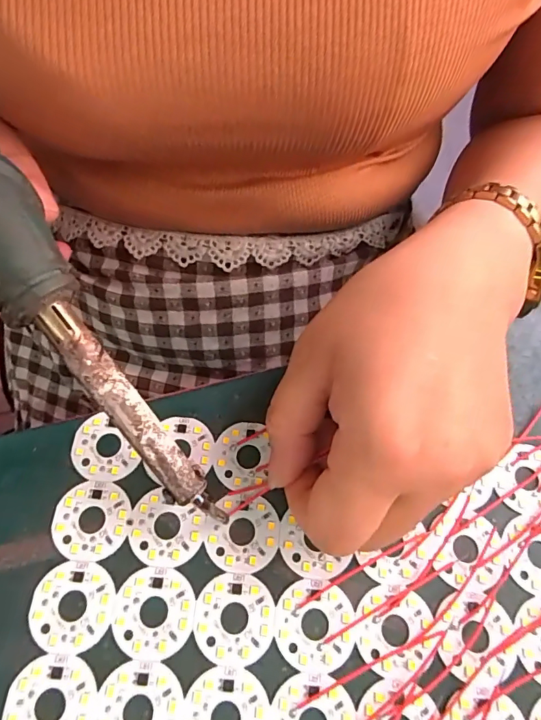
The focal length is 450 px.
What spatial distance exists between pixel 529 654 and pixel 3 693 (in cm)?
19.3

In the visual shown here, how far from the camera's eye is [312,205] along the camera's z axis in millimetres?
261

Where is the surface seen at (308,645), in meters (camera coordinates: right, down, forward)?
(0.014, 0.107, 0.170)

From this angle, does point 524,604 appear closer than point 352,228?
Yes

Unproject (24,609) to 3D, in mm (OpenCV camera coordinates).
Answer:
(-93, 94, 171)

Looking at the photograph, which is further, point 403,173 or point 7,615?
point 403,173

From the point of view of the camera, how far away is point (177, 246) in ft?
0.86

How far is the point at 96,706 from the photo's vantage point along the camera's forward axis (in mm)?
160

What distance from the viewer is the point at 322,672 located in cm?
16.6

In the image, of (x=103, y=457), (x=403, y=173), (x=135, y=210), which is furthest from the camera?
(x=403, y=173)

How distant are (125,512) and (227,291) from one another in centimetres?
13.6

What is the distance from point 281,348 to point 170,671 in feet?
0.58

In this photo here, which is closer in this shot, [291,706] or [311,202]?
[291,706]

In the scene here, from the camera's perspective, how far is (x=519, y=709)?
0.17 metres

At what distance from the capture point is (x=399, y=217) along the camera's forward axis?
322 mm

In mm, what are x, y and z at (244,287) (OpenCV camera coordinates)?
(-15, -44, 268)

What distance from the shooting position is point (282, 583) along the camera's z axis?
0.586 feet

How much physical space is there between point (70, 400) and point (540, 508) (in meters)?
0.32

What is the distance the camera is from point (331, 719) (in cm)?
16.1

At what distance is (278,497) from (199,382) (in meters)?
0.13

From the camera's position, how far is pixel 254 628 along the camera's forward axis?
0.17 metres

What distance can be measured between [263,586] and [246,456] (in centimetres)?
5.2

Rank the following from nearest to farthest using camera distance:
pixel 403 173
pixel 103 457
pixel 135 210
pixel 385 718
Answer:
pixel 385 718 → pixel 103 457 → pixel 135 210 → pixel 403 173
